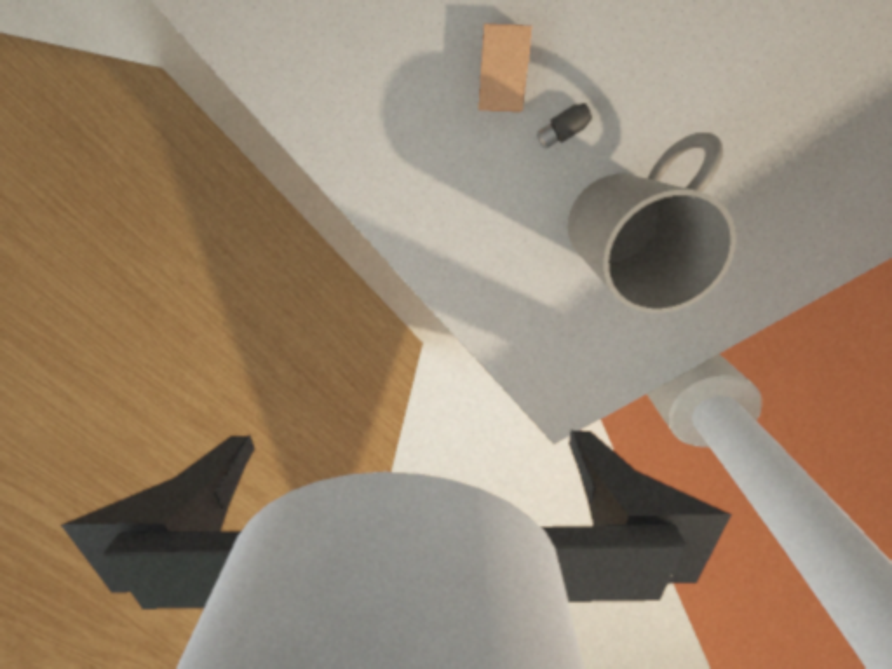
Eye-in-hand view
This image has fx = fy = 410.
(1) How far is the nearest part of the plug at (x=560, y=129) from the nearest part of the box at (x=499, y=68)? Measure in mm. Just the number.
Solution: 19
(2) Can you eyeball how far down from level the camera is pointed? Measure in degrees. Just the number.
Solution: 64
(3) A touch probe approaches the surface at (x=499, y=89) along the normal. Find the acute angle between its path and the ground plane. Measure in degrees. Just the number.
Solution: 90
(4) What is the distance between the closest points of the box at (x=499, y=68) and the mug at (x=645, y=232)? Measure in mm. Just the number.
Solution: 83
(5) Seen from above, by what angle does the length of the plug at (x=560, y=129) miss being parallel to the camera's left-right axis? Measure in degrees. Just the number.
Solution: 31
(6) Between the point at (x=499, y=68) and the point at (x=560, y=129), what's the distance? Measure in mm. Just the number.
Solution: 63
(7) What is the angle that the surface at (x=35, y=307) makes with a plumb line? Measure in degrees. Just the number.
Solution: 0
